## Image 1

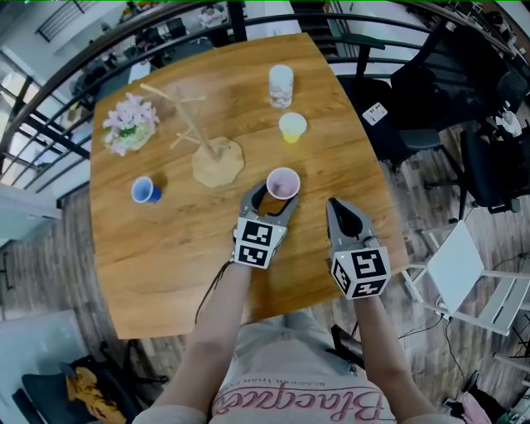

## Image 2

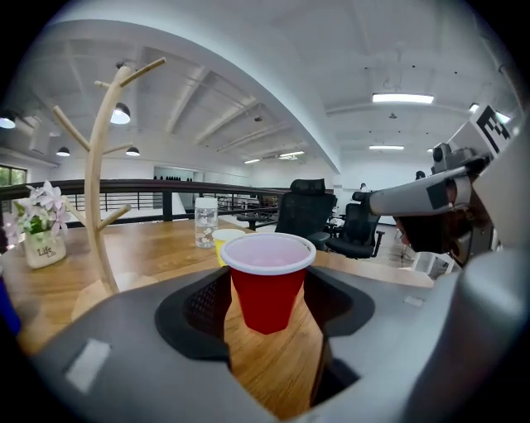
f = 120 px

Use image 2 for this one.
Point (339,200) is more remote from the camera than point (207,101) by 2.62 meters.
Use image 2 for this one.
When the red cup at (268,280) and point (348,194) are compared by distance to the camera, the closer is the red cup at (268,280).
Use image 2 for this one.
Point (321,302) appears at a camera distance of 0.07 meters.
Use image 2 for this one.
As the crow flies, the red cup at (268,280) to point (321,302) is 0.04 meters.
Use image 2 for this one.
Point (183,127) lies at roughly 4.18 meters from the camera.
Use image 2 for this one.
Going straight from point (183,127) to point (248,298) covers 6.44 meters.
